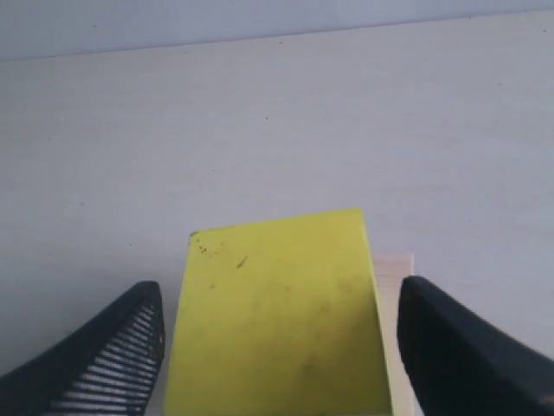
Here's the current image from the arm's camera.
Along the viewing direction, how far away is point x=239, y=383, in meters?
0.108 m or so.
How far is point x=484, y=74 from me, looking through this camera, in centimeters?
Looks like 35.4 cm.
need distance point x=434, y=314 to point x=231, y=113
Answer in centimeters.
About 33.9 cm apart.
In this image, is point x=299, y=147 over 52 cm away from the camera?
no
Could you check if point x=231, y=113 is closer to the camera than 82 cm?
yes
